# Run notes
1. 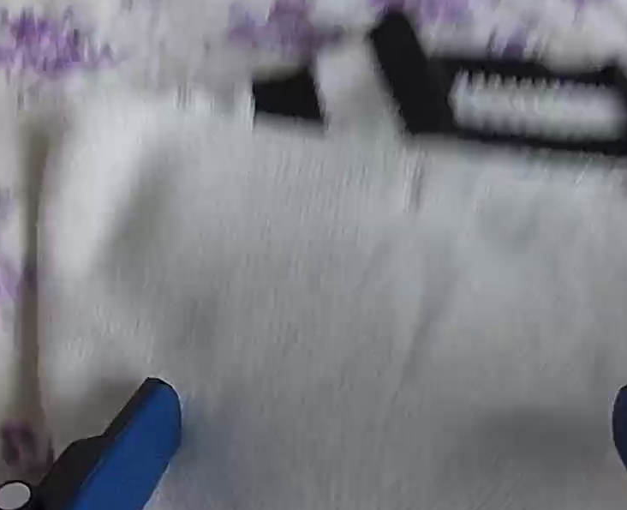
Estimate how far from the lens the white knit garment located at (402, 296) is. 12.3cm
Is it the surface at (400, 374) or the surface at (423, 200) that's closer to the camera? the surface at (400, 374)
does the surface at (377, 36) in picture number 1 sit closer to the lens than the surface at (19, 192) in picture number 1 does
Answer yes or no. no
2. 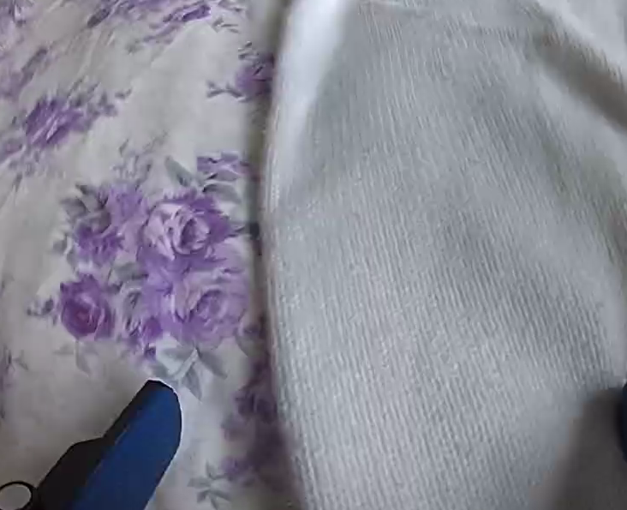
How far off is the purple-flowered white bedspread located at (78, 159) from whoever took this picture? 16.3cm
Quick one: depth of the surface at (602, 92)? 12.6cm
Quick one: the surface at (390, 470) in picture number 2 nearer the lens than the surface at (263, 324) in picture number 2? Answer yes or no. yes
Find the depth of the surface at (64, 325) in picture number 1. 11.3cm
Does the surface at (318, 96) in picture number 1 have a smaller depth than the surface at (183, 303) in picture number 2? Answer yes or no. no
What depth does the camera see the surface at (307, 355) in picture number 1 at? 11.5cm
